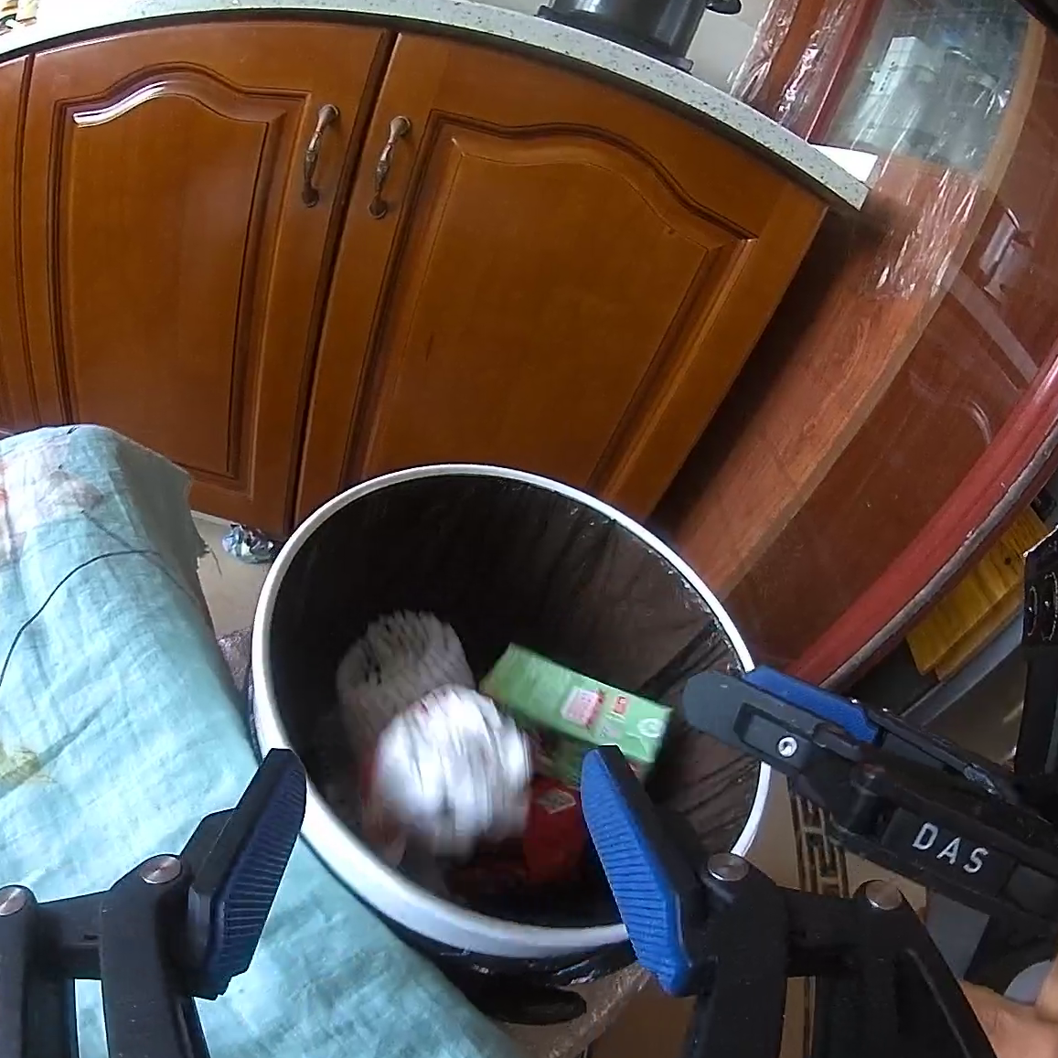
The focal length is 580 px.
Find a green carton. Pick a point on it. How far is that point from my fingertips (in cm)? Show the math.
Where the fingertips would meet: at (442, 765), depth ≈ 13.1 cm
Green carton: at (573, 710), depth ≈ 23.7 cm
Ahead = object depth − fingertip depth = 23.7 − 13.1 = 10.6 cm
Right of the fingertips ≈ 5.5 cm
Down from the fingertips ≈ 0.5 cm
Total distance = √(ahead² + right² + down²) = √(10.6² + 5.5² + 0.5²) = 12.0 cm
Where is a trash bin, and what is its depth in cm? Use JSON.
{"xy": [290, 628], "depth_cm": 19.5}
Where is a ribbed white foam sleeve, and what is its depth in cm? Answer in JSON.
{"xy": [404, 656], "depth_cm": 23.5}
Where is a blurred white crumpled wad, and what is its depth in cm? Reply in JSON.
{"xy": [454, 774], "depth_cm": 18.9}
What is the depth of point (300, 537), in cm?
19.4
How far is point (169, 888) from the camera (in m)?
0.07
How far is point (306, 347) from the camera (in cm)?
56.7
